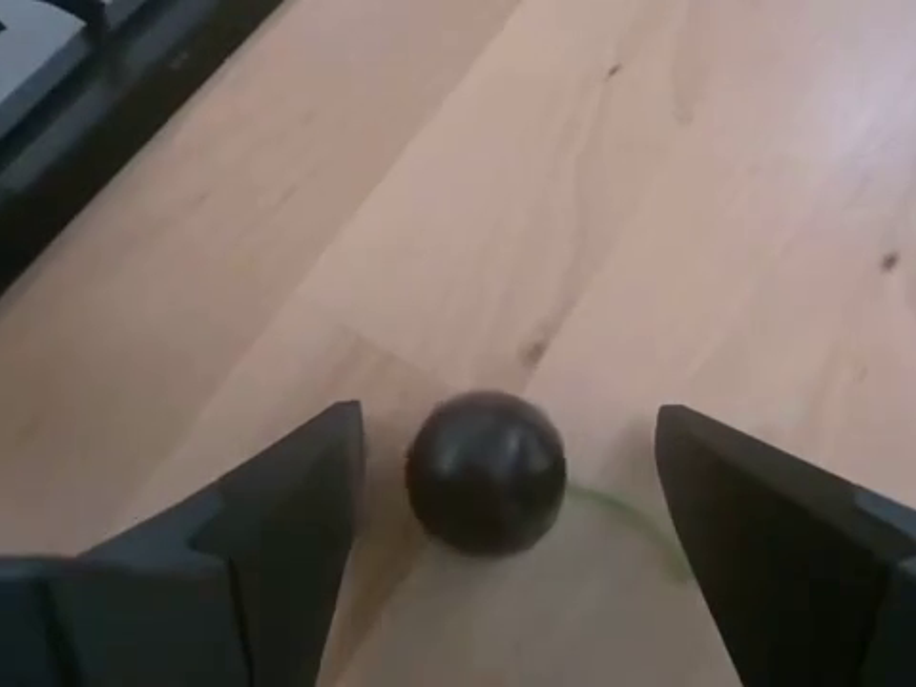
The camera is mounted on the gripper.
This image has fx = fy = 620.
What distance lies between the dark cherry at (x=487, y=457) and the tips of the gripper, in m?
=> 0.015 m
